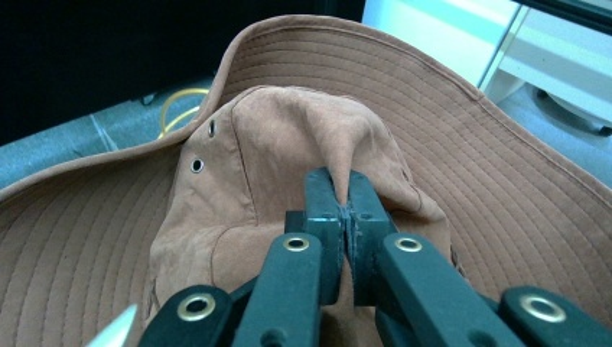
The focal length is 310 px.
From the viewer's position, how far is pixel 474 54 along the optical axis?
4.377ft

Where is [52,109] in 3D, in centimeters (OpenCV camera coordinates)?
(-101.7, -25.7, 125.3)

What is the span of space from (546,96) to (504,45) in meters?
0.747

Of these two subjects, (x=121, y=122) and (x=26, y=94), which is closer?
(x=26, y=94)

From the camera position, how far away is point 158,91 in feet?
4.949

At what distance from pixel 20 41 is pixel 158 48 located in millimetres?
451

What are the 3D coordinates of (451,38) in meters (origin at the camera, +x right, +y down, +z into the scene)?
(0.635, -0.588, 1.361)

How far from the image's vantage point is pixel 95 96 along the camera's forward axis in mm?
1331

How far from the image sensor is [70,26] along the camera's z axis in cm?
110.6

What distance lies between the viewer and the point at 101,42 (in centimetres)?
120.5

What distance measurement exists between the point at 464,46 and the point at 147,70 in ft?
4.565

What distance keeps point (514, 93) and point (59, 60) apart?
217.1 centimetres

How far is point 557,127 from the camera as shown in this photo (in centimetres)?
157.9

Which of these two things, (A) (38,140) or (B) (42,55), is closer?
(B) (42,55)

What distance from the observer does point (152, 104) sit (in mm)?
1644

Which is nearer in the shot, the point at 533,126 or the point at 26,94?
the point at 26,94

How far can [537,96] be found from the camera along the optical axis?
1.745 meters

